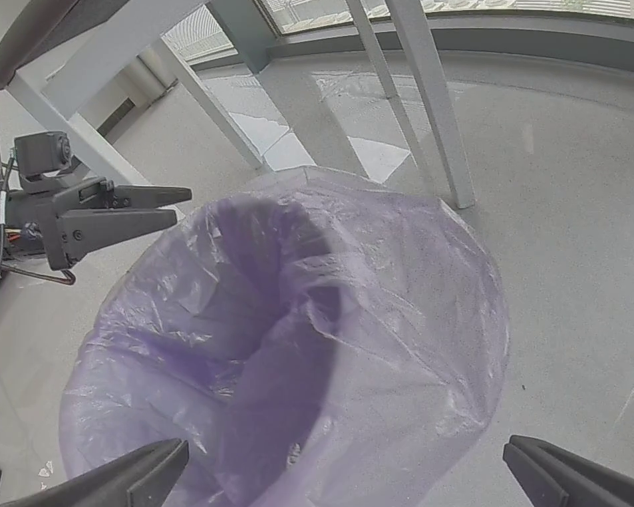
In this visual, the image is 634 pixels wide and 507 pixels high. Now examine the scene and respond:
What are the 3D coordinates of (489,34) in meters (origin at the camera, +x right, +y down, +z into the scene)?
(0.328, -0.432, 0.558)

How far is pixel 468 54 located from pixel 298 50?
0.657 m

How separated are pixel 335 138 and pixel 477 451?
0.579 metres

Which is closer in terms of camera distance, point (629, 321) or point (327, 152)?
point (629, 321)

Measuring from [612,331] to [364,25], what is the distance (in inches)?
23.75

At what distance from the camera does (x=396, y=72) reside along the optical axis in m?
0.712

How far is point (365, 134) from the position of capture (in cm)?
62.0

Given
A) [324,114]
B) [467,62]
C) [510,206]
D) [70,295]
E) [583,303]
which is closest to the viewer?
[583,303]

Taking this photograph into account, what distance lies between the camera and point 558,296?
0.299 meters

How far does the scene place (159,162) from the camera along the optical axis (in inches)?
45.38

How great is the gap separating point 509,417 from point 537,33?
0.625 metres

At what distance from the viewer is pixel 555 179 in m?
0.367

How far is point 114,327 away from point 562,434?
387 millimetres

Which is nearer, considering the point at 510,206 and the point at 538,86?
the point at 510,206

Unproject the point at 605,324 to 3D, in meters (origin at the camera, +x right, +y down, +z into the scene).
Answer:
(0.281, 0.066, 0.265)

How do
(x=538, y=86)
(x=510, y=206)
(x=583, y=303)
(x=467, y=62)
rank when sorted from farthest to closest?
1. (x=467, y=62)
2. (x=538, y=86)
3. (x=510, y=206)
4. (x=583, y=303)

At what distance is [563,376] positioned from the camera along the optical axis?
264mm

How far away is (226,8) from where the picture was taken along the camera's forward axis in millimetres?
1021

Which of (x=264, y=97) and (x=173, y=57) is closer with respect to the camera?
(x=173, y=57)

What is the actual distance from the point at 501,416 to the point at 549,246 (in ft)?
0.624

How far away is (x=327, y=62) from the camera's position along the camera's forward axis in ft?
3.084

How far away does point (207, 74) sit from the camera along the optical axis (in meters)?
1.683

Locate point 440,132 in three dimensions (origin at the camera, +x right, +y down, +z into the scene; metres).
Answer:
(0.129, -0.129, 0.341)
